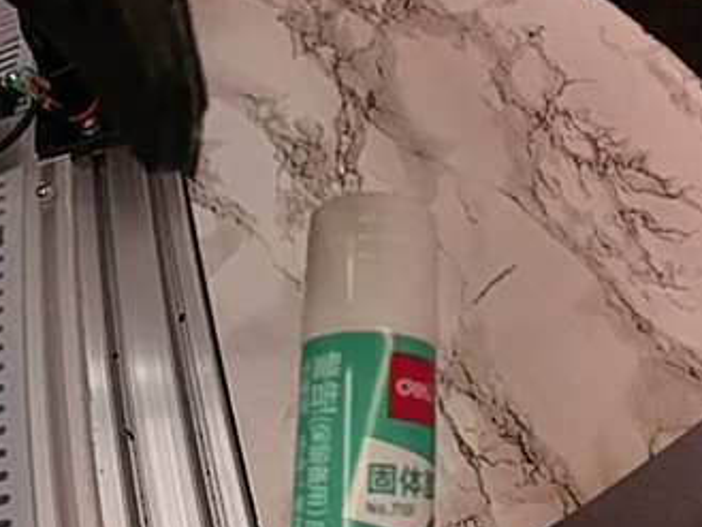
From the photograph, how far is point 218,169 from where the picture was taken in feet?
1.220

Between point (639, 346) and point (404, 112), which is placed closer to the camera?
point (639, 346)

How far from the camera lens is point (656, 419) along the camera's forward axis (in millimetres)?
275

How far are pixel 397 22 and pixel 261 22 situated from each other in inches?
3.40

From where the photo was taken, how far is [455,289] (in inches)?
12.55

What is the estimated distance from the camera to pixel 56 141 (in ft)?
1.273

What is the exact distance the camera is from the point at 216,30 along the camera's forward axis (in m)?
0.448

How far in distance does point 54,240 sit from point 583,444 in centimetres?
26.9

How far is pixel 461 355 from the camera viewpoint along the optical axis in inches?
11.77

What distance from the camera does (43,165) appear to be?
0.388 m

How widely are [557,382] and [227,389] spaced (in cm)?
13.6

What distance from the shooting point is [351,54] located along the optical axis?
1.381 ft

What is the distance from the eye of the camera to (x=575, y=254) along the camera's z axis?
0.325m

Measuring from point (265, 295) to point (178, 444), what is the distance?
0.077 meters

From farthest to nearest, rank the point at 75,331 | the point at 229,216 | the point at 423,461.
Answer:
the point at 229,216
the point at 75,331
the point at 423,461

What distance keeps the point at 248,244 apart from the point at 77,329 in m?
0.089

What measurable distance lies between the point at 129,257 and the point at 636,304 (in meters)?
0.237

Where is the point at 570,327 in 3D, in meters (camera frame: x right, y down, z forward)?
(0.093, 0.027, 0.303)

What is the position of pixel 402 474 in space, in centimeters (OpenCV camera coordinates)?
(0.6, 2.6, 8.9)

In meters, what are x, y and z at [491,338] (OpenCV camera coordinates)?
(0.059, 0.031, 0.303)

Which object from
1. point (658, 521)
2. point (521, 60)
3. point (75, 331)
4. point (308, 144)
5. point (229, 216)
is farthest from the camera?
point (521, 60)

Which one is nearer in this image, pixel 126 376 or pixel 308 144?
pixel 126 376

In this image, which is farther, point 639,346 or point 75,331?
point 75,331
